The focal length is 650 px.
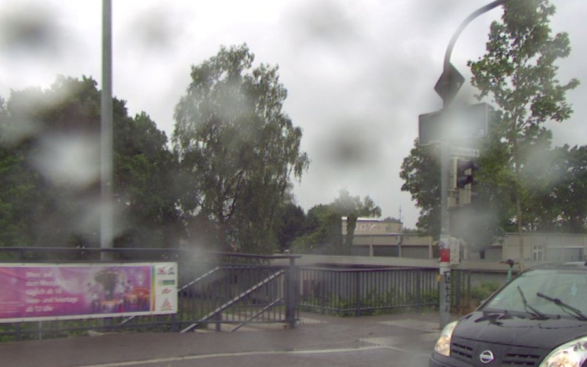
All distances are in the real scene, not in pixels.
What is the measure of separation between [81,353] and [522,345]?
5.23 meters

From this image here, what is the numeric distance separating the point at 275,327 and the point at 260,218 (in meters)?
30.3

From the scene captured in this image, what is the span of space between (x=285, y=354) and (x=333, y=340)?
1.92m

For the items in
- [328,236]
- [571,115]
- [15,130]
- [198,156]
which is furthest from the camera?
[328,236]

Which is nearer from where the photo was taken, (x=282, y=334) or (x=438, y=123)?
(x=282, y=334)

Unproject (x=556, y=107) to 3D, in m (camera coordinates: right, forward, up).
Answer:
(7.00, 18.31, 1.89)

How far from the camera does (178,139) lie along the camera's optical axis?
4391 cm

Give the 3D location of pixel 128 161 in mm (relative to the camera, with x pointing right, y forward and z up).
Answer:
(-9467, 36738, 1191)

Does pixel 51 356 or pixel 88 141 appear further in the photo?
pixel 88 141

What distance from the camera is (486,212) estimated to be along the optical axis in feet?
185

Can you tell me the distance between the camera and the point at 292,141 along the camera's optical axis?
4318cm

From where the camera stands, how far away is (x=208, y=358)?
25.6 ft

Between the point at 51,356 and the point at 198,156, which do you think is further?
the point at 198,156

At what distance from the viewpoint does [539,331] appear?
5255 mm

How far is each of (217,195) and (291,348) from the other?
105 ft

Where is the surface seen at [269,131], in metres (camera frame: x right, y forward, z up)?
(-1.60, 41.63, 3.15)

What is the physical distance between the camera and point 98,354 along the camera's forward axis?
780 centimetres

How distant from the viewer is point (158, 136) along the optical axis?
1676 inches

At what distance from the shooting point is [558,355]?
5.33 m

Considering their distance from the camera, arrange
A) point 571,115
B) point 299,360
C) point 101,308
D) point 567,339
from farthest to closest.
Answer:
point 571,115 > point 101,308 > point 299,360 > point 567,339

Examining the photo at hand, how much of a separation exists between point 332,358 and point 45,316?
4116 mm

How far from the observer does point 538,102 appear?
18.3 m

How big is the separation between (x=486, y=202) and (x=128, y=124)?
3247cm
